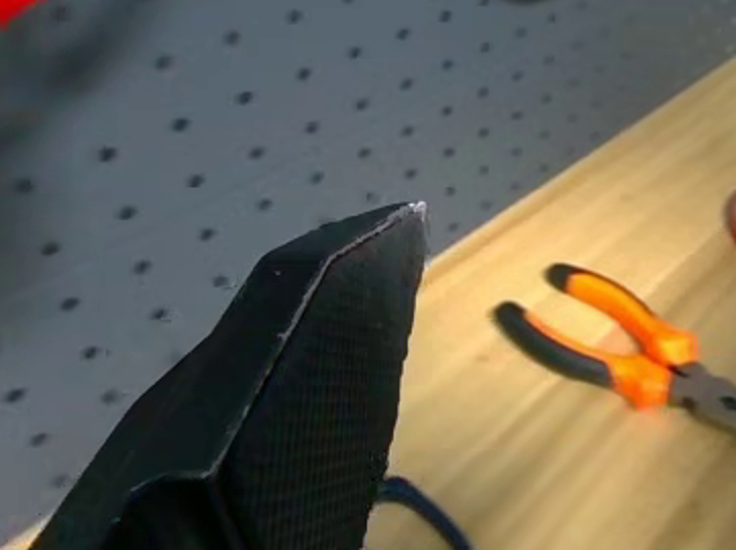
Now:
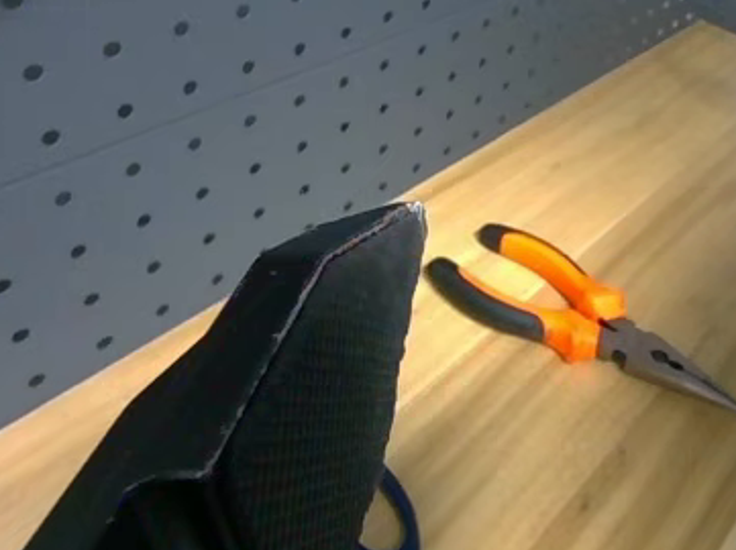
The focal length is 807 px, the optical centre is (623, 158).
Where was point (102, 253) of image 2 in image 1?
[182, 314]
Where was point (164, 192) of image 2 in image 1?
[237, 253]
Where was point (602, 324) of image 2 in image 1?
[672, 370]
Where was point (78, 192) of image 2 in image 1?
[155, 260]
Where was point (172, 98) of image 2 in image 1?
[239, 164]
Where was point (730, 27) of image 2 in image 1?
out of view
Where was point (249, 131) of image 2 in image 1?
[317, 187]
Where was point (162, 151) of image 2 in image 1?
[233, 215]
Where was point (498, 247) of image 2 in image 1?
[565, 287]
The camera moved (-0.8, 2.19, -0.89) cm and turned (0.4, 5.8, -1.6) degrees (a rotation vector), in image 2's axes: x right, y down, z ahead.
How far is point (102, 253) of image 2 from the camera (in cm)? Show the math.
Same point in image 1: (182, 314)
Lens distortion: small
With the camera's turn undone = (182, 314) rotated by (-0.4, -5.8, 1.6) degrees = (64, 316)
Parallax in y = 316 − 253 = 63 px
Pixels from centre = 316 − 158 = 158 px
Depth = (focal length × move down − pixels from centre × move ahead) ÷ parallax = (807 × 2.19 − 158 × (-0.89)) ÷ 63 = (1767.33 − (-140.62)) ÷ 63 = 1907.95 ÷ 63 = 30.3 cm
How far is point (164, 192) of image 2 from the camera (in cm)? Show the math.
Same point in image 1: (237, 253)
Lens distortion: small
With the camera's turn undone = (237, 253) rotated by (-0.4, -5.8, 1.6) degrees = (128, 252)
Parallax in y = 252 − 192 = 60 px
Pixels from centre = 252 − 158 = 94 px
Depth = (focal length × move down − pixels from centre × move ahead) ÷ parallax = (807 × 2.19 − 94 × (-0.89)) ÷ 60 = (1767.33 − (-83.66)) ÷ 60 = 1850.99 ÷ 60 = 30.8 cm
